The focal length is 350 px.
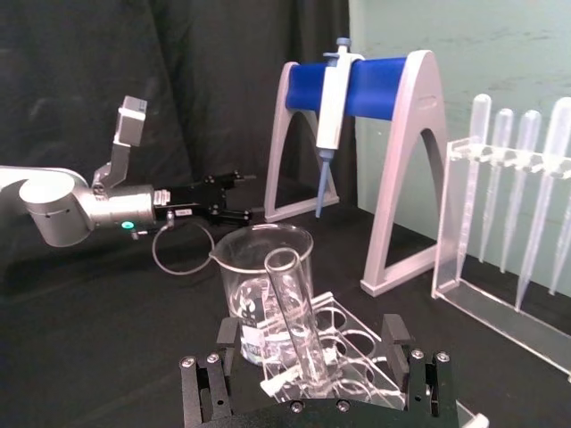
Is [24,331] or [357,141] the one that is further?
[357,141]

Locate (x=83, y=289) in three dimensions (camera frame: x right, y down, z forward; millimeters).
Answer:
(-293, 109, 507)

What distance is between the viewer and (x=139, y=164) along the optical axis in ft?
2.794

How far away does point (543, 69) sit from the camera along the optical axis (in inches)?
23.69

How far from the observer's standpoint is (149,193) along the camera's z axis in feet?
1.537

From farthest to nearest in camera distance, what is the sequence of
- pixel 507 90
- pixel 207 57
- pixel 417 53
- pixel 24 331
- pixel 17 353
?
pixel 207 57
pixel 507 90
pixel 24 331
pixel 17 353
pixel 417 53

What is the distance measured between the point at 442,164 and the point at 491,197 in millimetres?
88

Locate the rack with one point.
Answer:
[366,364]

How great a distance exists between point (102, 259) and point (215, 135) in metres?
0.466

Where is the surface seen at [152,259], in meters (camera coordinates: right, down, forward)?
(-0.217, 0.072, 0.574)

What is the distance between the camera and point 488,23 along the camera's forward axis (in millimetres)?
652

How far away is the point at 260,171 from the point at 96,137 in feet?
1.333

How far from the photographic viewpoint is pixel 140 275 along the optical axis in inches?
20.76

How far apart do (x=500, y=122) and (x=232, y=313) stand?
30.2 centimetres

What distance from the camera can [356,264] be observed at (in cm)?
51.8

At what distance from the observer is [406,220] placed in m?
0.979

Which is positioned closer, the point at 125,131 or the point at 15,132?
the point at 125,131

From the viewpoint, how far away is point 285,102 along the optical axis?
59.4 cm
